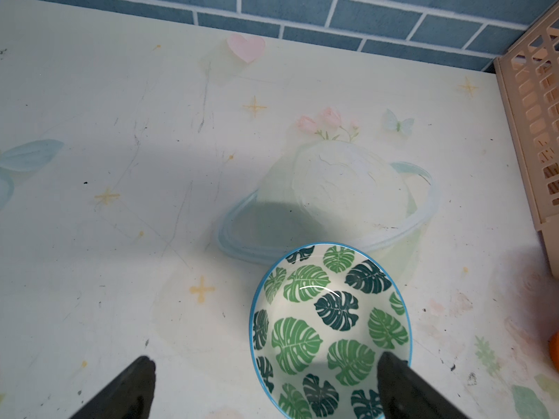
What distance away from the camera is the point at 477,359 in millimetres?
250

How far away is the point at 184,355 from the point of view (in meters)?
0.199

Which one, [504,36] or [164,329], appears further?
[504,36]

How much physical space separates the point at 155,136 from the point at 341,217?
0.227m

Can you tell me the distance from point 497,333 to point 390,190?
182 millimetres

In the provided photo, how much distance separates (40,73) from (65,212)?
0.169 metres

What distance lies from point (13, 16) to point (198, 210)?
1.088ft

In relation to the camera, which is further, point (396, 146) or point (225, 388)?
point (396, 146)

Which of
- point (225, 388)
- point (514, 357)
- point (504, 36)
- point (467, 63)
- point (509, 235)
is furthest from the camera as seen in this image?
point (467, 63)

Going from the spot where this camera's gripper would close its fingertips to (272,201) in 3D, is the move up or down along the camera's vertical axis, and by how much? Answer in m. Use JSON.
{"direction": "up", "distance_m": 0.062}

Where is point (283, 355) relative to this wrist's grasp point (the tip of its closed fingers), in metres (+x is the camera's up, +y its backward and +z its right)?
(-0.063, -0.104, 0.008)

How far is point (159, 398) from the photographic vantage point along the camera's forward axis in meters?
0.185

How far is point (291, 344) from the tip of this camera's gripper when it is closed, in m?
0.127

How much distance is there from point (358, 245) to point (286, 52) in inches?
10.52

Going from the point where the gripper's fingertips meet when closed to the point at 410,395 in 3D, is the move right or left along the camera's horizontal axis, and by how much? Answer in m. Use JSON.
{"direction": "right", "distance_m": 0.046}

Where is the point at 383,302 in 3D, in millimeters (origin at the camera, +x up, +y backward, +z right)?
(-72, -194, 84)

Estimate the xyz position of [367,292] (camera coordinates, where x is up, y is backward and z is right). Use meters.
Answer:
(-0.067, -0.204, 0.075)

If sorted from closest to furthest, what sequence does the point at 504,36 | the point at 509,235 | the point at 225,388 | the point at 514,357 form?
1. the point at 225,388
2. the point at 514,357
3. the point at 509,235
4. the point at 504,36

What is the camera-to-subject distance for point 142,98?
27.2 cm

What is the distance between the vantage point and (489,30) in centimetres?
36.1

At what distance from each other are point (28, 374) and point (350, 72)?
18.40 inches

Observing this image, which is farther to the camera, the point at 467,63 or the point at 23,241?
the point at 467,63

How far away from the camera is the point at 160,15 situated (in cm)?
32.5

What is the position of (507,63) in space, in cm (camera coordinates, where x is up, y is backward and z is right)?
(20.5, -38.5, 34.0)

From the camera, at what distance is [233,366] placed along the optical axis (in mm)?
204

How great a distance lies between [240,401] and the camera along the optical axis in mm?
198

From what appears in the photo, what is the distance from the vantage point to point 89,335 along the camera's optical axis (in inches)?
7.45
